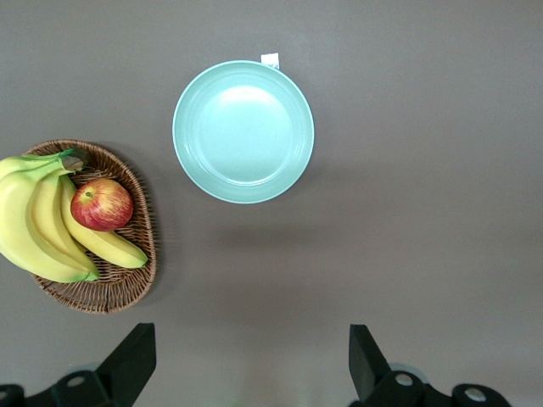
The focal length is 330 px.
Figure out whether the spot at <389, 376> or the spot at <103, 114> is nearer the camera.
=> The spot at <389, 376>.
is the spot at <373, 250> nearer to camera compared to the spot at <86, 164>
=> No.
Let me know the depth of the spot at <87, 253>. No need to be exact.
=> Approximately 21 inches.
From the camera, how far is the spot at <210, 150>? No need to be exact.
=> Approximately 19 inches.
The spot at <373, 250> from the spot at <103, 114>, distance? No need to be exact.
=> Approximately 18 inches.
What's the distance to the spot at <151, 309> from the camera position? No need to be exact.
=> Approximately 22 inches.
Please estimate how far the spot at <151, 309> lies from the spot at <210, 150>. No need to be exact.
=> Approximately 12 inches.
